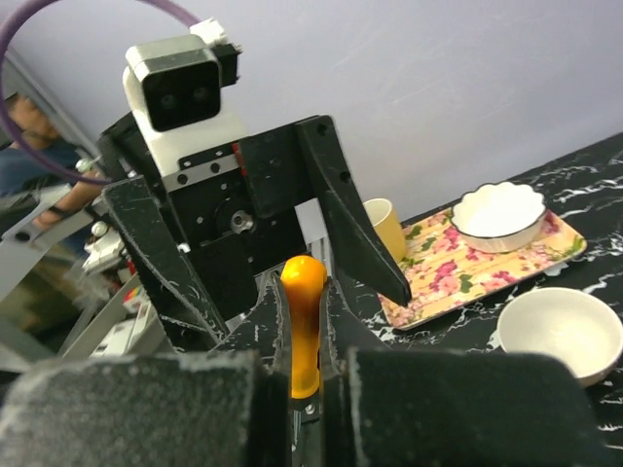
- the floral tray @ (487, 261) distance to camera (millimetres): 585
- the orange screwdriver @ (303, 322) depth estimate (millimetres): 134
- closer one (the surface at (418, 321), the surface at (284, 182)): surface at (284, 182)
